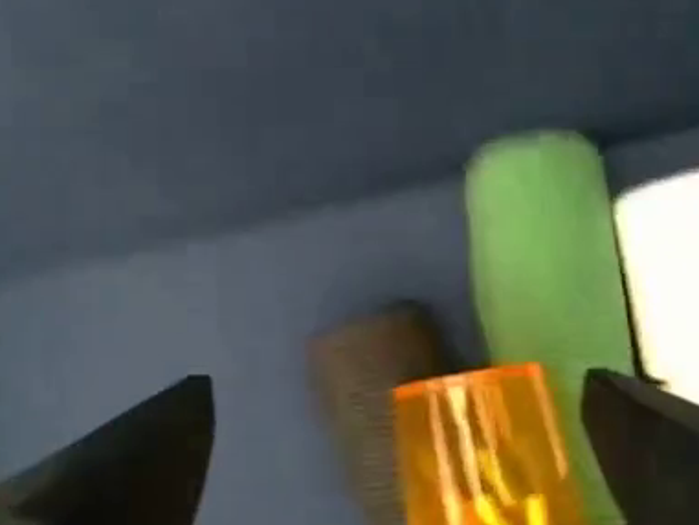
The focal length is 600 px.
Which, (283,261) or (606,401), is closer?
(606,401)

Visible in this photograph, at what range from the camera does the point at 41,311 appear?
20.6 cm

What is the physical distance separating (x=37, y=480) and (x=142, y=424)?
1.8 cm

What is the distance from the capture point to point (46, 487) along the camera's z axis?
0.064m

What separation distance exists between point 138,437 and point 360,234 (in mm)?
107

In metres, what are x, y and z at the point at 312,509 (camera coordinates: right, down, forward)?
(-0.011, 0.075, 0.176)

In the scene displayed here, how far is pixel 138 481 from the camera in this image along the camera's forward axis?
2.91 inches

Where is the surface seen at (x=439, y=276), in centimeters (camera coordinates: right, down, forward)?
(2.5, 0.4, 16.9)

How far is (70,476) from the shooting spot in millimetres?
66

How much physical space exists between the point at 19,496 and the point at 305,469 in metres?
0.123

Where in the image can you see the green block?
(543, 265)

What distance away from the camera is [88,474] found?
67mm

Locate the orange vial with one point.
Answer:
(492, 483)

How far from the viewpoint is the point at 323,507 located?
0.175m

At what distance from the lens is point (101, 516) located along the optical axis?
0.215 ft

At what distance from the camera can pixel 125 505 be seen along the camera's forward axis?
71 mm

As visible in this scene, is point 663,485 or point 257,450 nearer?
point 663,485

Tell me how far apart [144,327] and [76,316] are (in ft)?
0.091

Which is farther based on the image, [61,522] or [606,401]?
[606,401]
